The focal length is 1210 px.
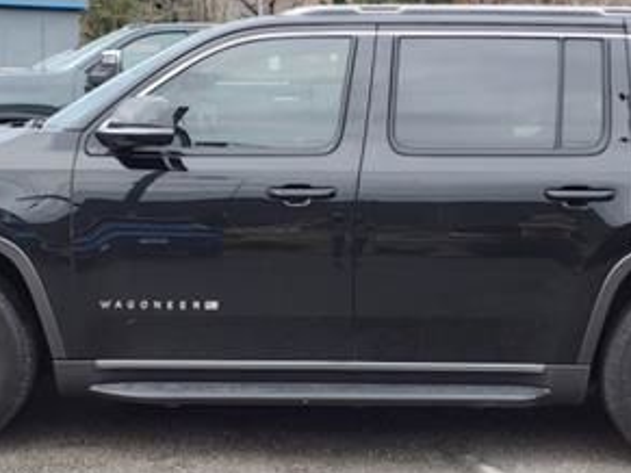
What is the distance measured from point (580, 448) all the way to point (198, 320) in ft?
6.01

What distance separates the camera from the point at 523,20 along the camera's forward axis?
17.2 ft

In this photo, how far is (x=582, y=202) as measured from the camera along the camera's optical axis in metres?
4.98

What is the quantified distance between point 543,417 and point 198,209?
2.12 metres

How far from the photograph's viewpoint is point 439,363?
5.10 meters

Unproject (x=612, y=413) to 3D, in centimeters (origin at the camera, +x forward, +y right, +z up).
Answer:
(508, 126, -75)

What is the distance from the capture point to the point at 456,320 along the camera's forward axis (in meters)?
5.06

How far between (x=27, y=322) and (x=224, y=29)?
1.53 metres

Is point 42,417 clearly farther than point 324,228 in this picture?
Yes

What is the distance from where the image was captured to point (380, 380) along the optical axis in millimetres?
5129

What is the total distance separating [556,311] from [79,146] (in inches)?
83.8

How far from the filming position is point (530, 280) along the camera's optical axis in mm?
5011

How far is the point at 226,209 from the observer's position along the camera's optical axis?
504cm

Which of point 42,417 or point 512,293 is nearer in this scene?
point 512,293

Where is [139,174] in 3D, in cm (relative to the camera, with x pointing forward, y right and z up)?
(509, -73, 26)

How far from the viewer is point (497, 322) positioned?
16.6ft

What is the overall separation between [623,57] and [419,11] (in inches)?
35.6

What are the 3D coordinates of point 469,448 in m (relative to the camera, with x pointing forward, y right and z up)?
(5.44, 0.69, -0.95)

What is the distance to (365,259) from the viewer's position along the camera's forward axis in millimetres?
5036

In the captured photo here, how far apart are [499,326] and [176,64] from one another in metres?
1.79
